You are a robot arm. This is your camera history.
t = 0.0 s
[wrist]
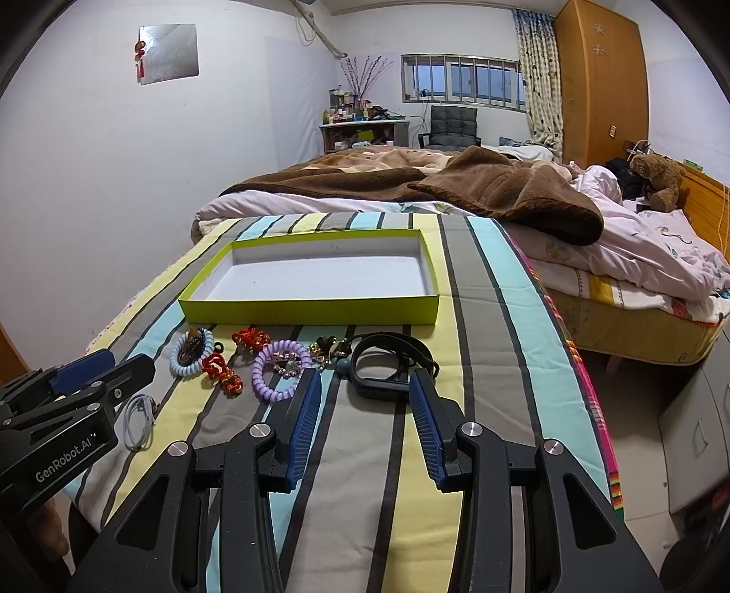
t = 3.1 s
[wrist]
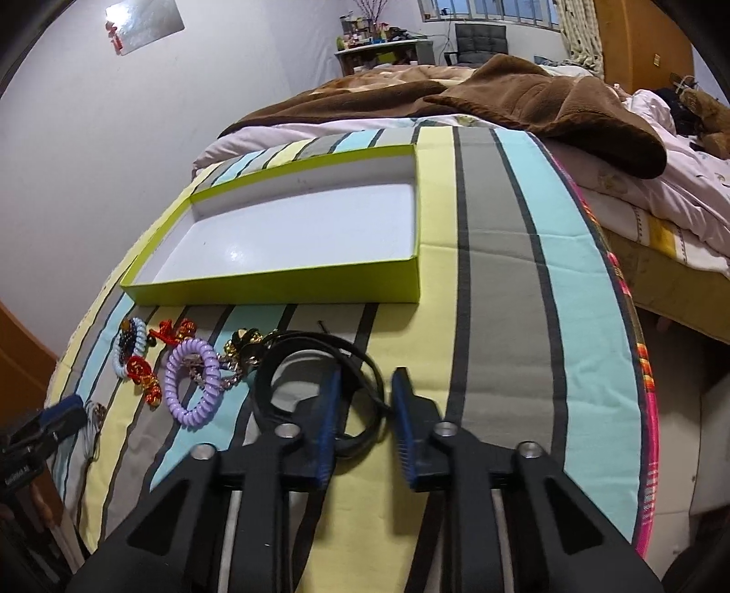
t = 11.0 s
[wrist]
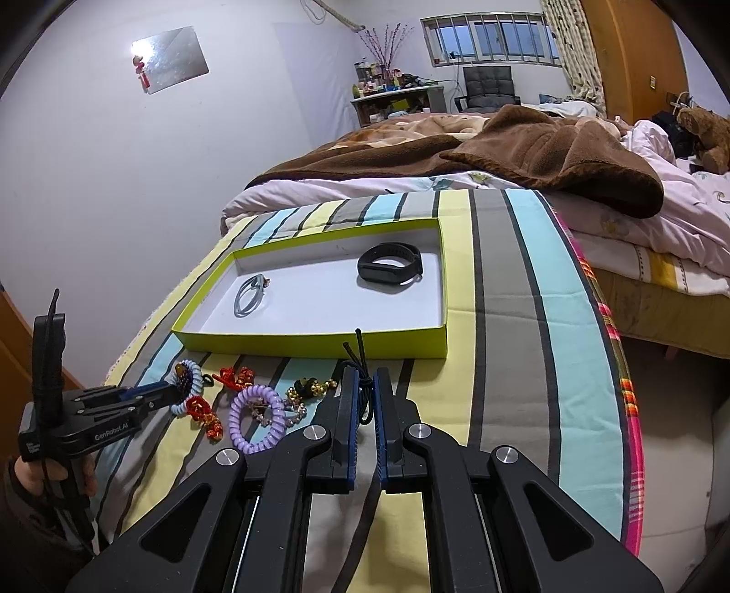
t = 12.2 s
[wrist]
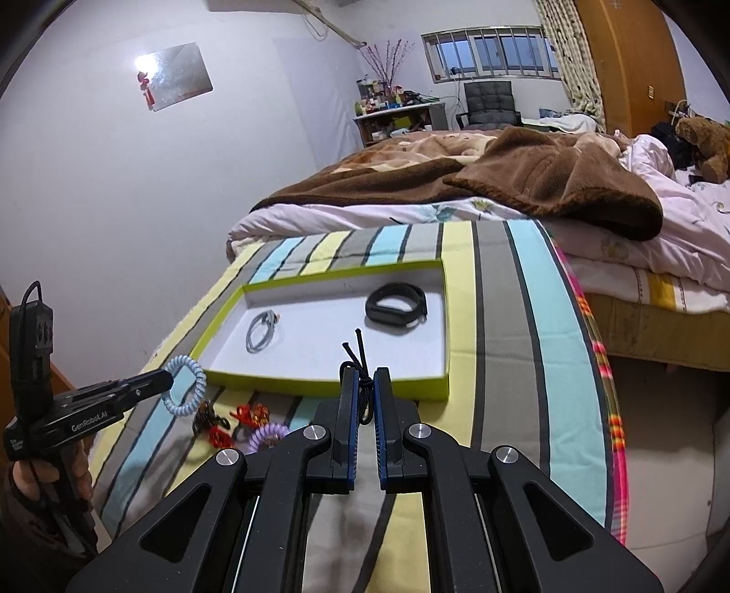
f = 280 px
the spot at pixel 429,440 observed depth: 0.073 meters
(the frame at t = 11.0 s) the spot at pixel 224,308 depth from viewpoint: 0.314 meters
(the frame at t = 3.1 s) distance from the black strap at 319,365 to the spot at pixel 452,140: 0.298 meters
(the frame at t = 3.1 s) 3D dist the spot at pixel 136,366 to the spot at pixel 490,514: 0.228 meters
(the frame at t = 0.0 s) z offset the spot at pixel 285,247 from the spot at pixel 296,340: 0.127 meters
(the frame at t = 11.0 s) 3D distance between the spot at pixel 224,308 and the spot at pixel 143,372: 0.142 meters
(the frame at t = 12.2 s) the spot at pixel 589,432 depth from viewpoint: 0.134 meters
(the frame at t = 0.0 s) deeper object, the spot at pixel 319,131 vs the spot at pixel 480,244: the spot at pixel 319,131
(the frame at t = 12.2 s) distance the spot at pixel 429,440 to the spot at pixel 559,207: 0.501 meters
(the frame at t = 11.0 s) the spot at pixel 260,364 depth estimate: 0.232 meters
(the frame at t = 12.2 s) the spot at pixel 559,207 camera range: 0.386 meters
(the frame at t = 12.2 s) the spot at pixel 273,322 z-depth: 0.319 meters
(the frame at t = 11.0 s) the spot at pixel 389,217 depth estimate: 0.367 meters
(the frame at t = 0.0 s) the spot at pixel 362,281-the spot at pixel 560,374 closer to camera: the spot at pixel 560,374
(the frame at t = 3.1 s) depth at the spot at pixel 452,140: 0.282 meters
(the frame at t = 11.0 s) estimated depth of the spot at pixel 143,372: 0.265 meters
